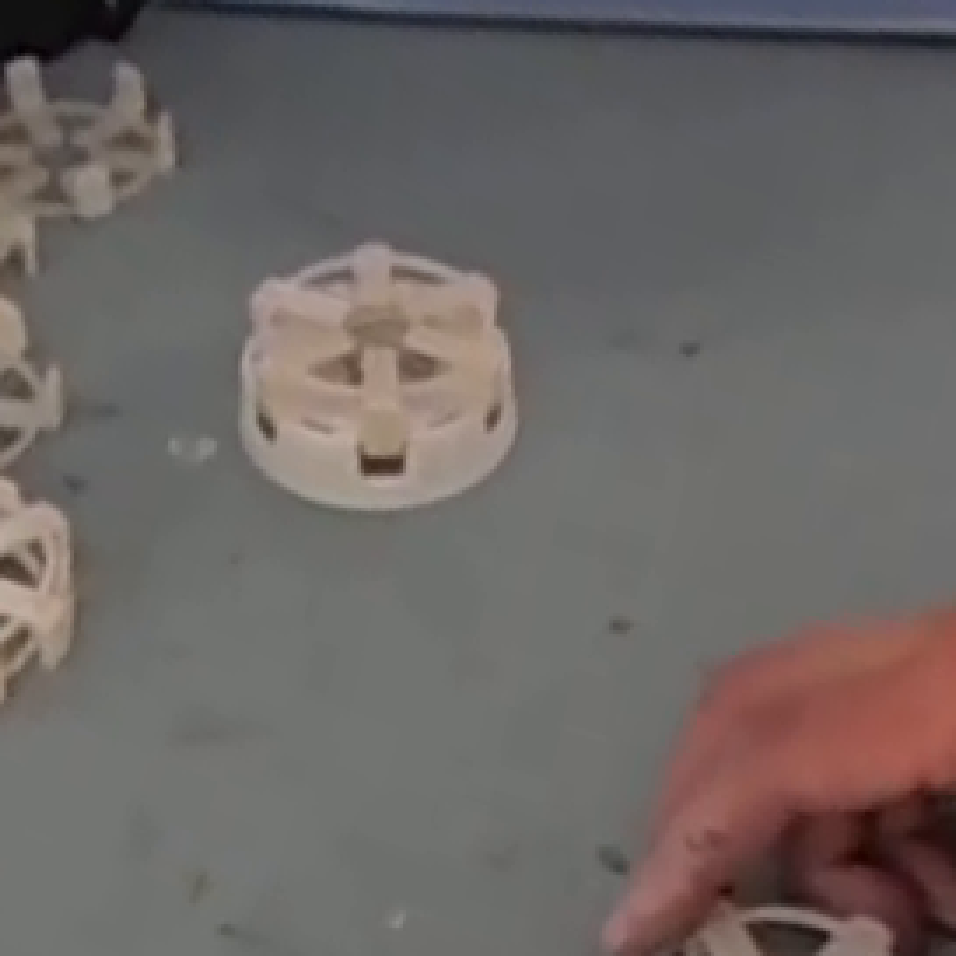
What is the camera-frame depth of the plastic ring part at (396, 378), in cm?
51.7
